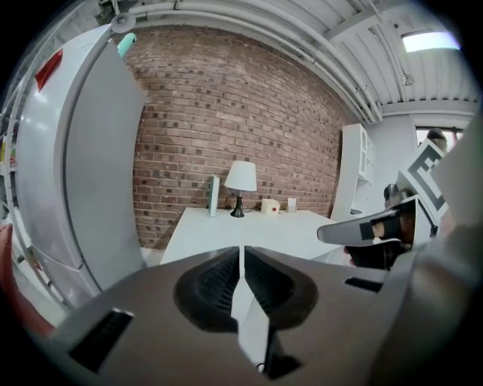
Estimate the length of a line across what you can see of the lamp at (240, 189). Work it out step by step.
Real size ≈ 14.4 cm
Edges: (231, 189), (256, 189)
Apparent size = 256 - 231 = 25 px
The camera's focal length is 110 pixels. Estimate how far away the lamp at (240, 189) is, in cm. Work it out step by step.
Distance = focal length · real size / apparent size = 110 · 14.4 / 25 = 63.4 cm
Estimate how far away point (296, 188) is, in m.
1.04
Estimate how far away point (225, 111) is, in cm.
70.0
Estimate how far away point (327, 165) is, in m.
1.14
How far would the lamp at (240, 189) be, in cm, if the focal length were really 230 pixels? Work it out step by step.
Distance = focal length · real size / apparent size = 230 · 14.4 / 25 = 132.5 cm
